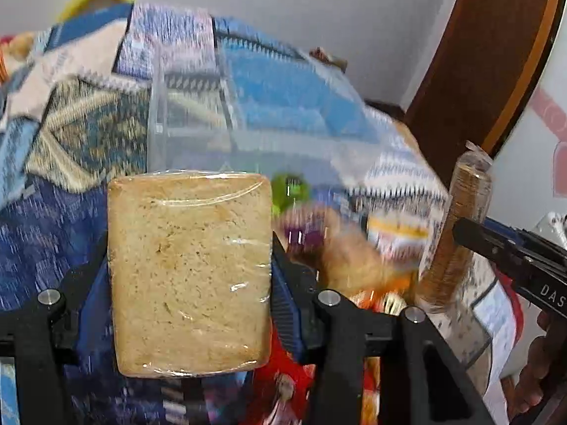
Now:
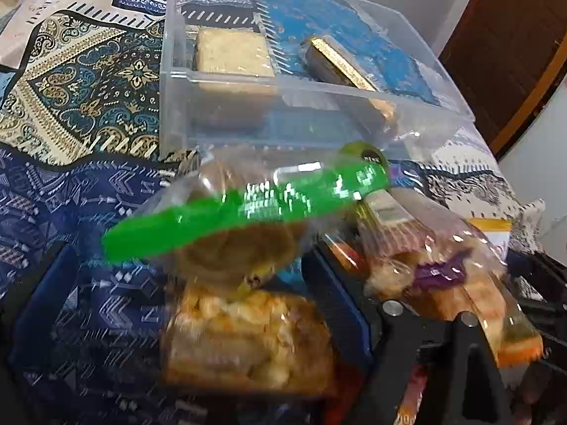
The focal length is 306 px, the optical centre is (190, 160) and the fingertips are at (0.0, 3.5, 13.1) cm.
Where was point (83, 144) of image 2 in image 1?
[93, 177]
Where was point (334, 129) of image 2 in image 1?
[276, 164]
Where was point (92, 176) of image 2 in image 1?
[101, 197]
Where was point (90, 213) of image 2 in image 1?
[100, 223]
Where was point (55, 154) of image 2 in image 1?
[73, 183]
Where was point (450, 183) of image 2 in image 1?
[379, 203]
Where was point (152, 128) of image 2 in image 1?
[142, 165]
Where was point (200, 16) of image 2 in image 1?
[178, 83]
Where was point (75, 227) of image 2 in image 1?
[89, 231]
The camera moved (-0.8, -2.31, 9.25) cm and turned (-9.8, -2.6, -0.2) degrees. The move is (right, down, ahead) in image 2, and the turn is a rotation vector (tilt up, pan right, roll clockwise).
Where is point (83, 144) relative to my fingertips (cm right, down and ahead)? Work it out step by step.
Match in image 1: (93, 177)
Lens distortion: small
With the camera's turn undone = (93, 177) rotated by (9.8, 2.6, 0.2) degrees = (108, 124)
Shift in x = 108 − 83 = 25 px
Pixels from centre = 108 − 190 = -82 px
Depth = (focal length × move right − pixels from centre × move ahead) / shift = (306 × (-0.8) − (-82) × 9.25) / 25 = (-244.8 − (-758.5)) / 25 = 513.7 / 25 = 20.5 cm
Right of the camera ≈ -7.5 cm
Down from the camera ≈ -1.1 cm
From the fingertips = (right, down, depth) − fingertips = (-7.5, -1.1, 20.5) − (0.0, 3.5, 13.1) = (-7.5, -4.6, 7.4) cm
Would the fingertips close on that exact spot? no
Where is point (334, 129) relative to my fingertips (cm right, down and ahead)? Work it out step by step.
Match in image 1: (276, 164)
Lens distortion: too large to triangulate
Estimated depth ≈ 18.7 cm
Right of the camera ≈ 9.6 cm
Down from the camera ≈ -2.1 cm
From the fingertips = (right, down, depth) − fingertips = (9.6, -2.1, 18.7) − (0.0, 3.5, 13.1) = (9.6, -5.6, 5.6) cm
Would the fingertips close on that exact spot? no
